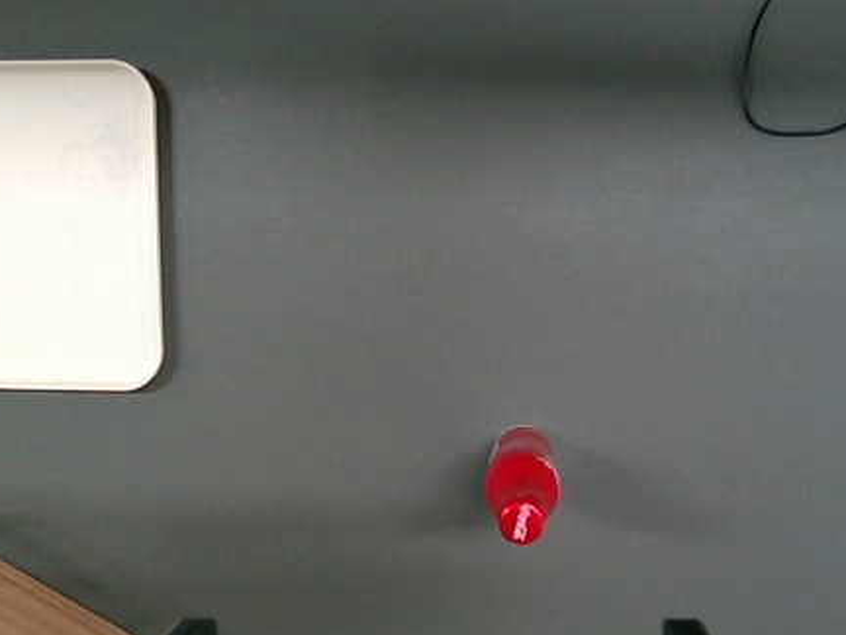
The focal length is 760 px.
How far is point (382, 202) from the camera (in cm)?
61.3
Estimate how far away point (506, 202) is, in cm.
60.9
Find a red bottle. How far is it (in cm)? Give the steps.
Position in the image: (523, 490)
Edges: (485, 493), (556, 477)
Span in pixels = √((556 − 485)² + (493 − 477)²) = 73 px
Real span ≈ 4.9 cm
Depth = focal length × real span ÷ span in pixels = 760 × 4.9 ÷ 73 = 51.0 cm
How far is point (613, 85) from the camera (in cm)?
59.6
